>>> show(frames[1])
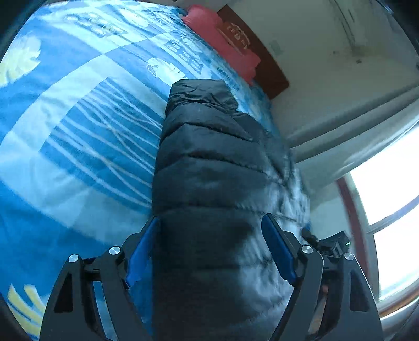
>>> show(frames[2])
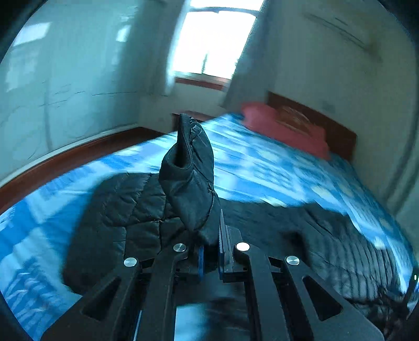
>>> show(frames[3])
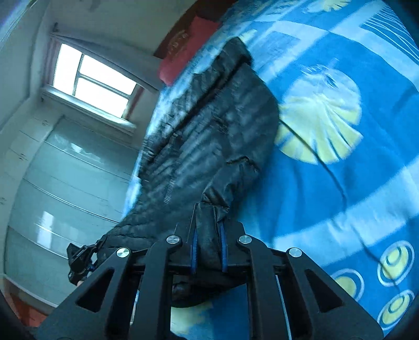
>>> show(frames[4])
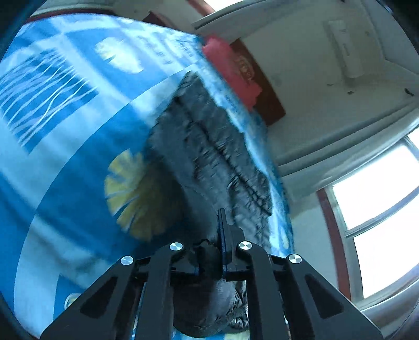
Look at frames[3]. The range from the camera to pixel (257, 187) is 0.179 metres.
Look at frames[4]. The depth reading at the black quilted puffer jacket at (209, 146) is 0.380 metres.
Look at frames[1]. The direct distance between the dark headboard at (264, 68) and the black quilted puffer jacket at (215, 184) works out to 1.766 metres.
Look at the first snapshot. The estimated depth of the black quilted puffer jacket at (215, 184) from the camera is 0.127 metres.
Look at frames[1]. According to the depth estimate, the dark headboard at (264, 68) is 1.353 metres from the camera.
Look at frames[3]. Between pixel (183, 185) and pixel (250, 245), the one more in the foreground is pixel (250, 245).
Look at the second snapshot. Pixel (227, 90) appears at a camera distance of 1.465 metres.
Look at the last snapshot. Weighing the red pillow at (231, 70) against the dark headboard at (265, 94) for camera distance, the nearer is the red pillow.
